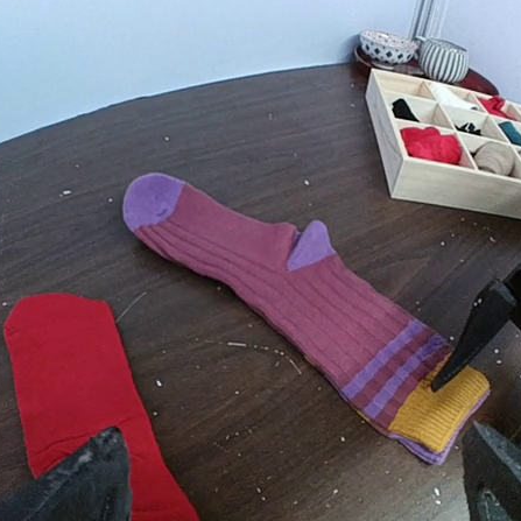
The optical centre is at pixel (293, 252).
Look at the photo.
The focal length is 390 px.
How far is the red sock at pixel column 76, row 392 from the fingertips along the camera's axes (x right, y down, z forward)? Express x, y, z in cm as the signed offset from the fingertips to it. (-13.8, 3.6, 11.8)
